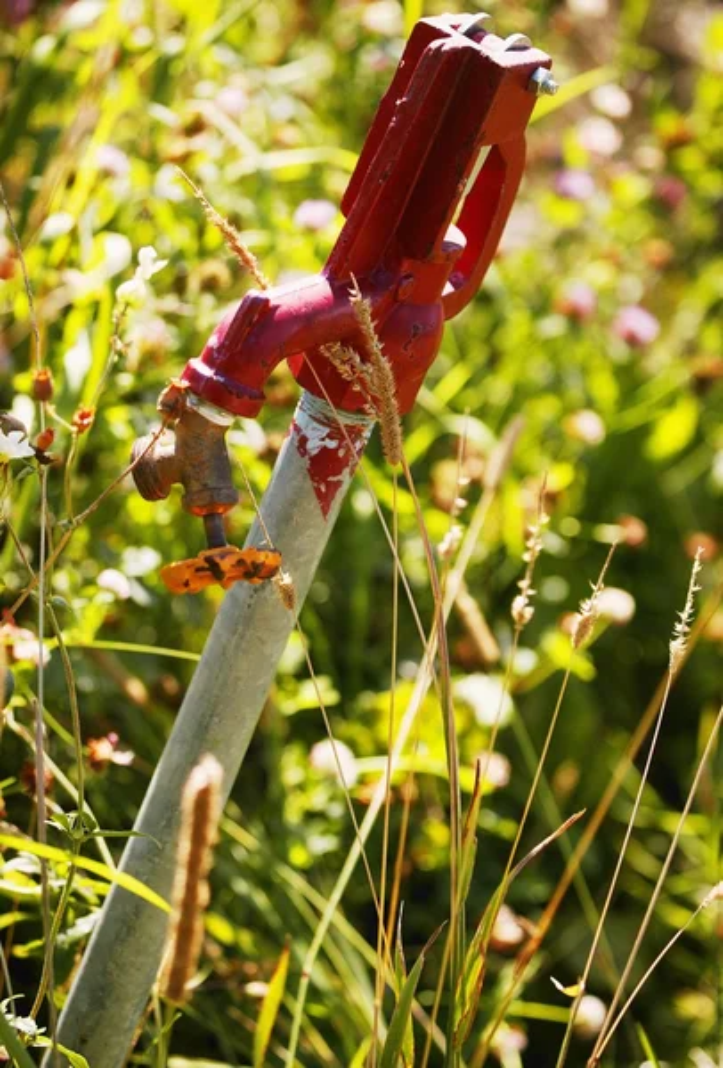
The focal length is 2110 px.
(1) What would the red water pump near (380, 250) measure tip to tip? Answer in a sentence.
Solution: From one end to the other, the red water pump near (380, 250) is roughly 0.280 metres.
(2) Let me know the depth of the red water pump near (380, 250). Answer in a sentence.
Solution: Seen from the camera, the red water pump near (380, 250) lies at a depth of 0.930 metres.
